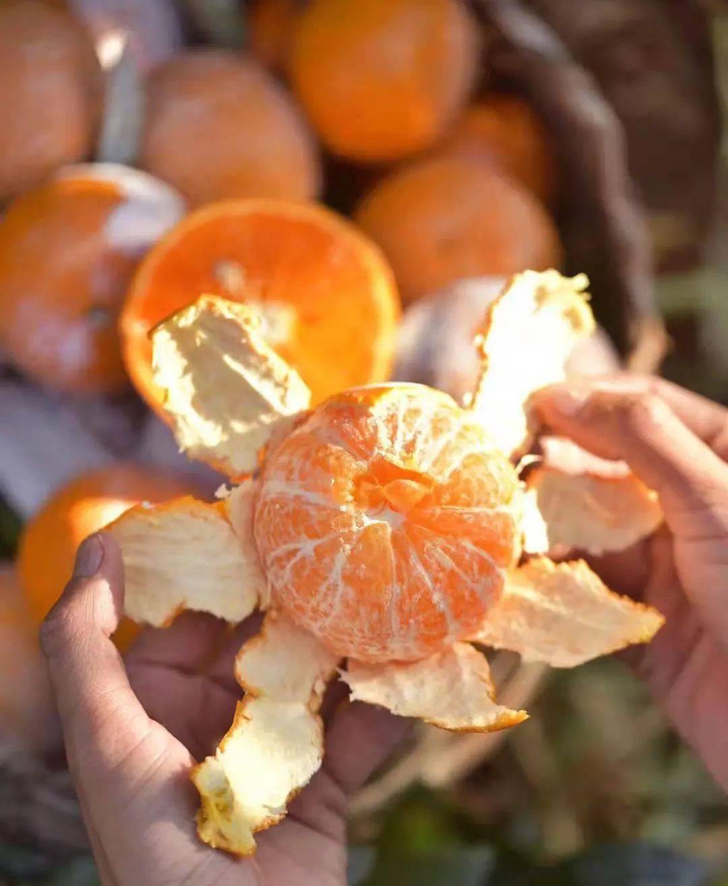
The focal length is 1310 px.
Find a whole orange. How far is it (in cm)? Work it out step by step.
Position in the image: (455, 223)
Edge pixels: (356, 214), (556, 234)
Apparent size = √((556 - 356)² + (234 - 214)²) = 201 px
True size ≈ 6.7 cm
Distance from the camera = focal length × true size / apparent size = 1310 × 6.7 / 201 = 43.7 cm
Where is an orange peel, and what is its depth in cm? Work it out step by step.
Position in the image: (373, 541)
Edge pixels: (196, 767), (590, 329)
Apparent size = √((590 - 196)² + (767 - 329)²) = 589 px
True size ≈ 14.2 cm
Distance from the camera = focal length × true size / apparent size = 1310 × 14.2 / 589 = 31.6 cm
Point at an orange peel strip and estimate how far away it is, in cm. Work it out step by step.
Position in the image: (265, 736)
Edge pixels: (227, 849), (303, 630)
Apparent size = √((303 - 227)² + (849 - 630)²) = 232 px
True size ≈ 5.4 cm
Distance from the camera = focal length × true size / apparent size = 1310 × 5.4 / 232 = 30.5 cm
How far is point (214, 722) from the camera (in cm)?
34.9
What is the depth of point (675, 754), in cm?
53.3
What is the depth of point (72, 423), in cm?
43.4
